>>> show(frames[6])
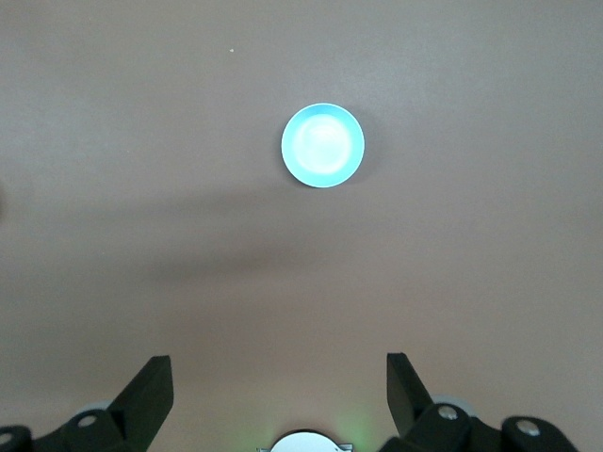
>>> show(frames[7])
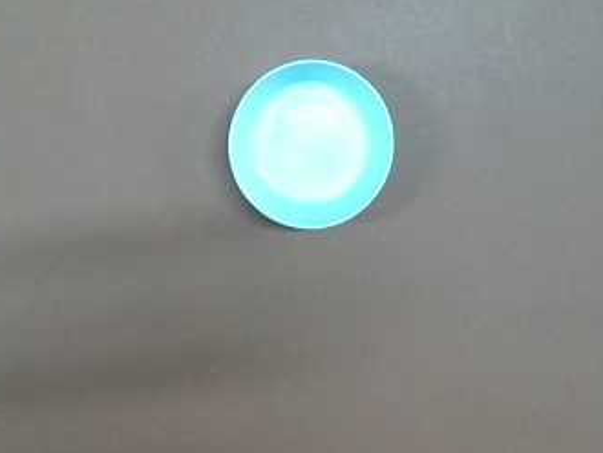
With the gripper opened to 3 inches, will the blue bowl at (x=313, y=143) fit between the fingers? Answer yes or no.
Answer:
No.
